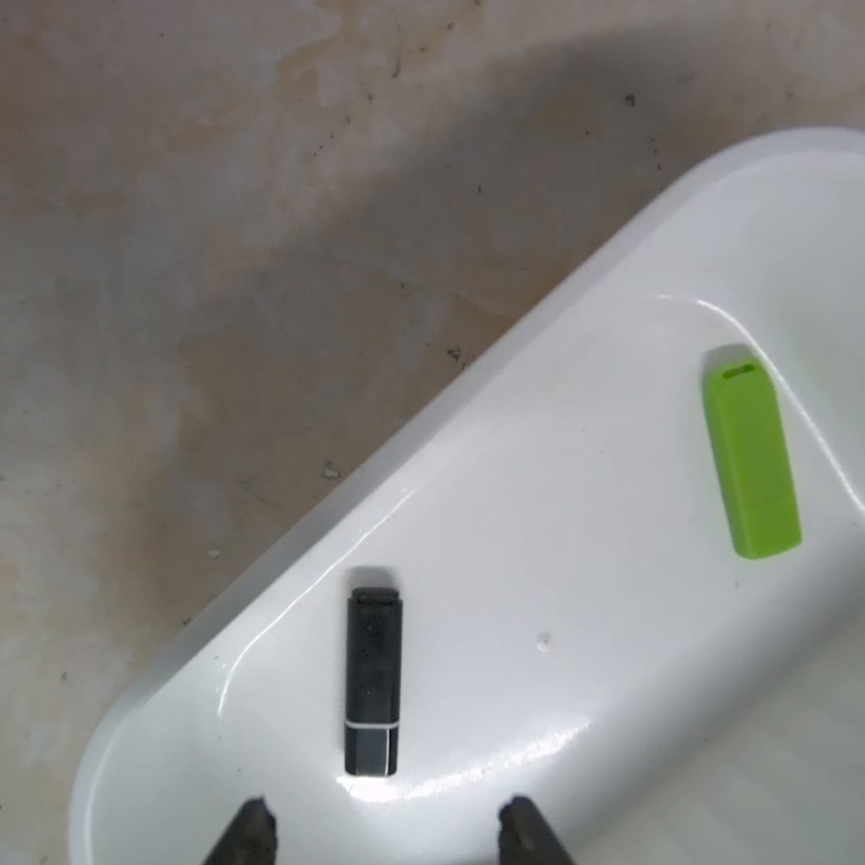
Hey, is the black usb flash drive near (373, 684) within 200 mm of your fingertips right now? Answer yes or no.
yes
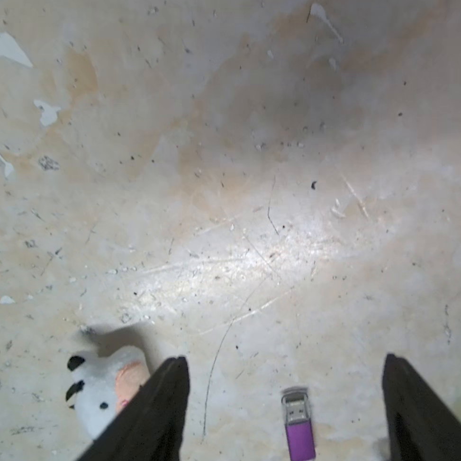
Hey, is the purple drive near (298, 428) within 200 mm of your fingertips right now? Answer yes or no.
yes
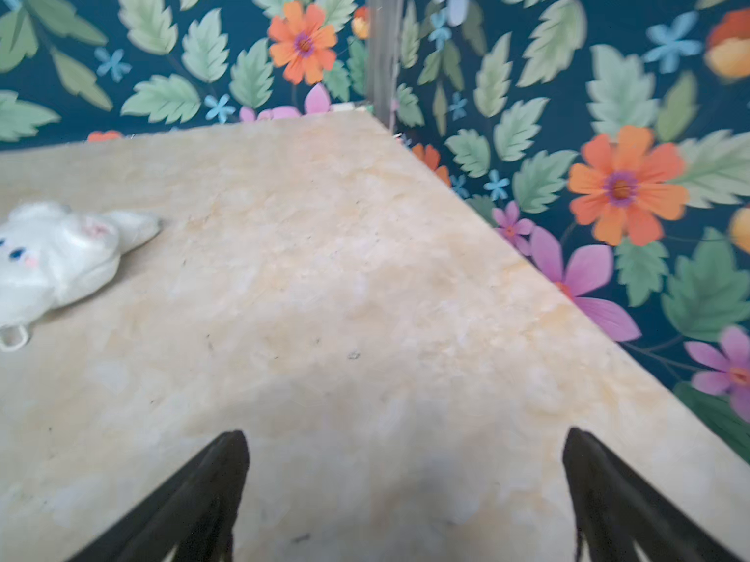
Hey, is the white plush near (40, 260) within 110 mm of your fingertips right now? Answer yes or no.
no
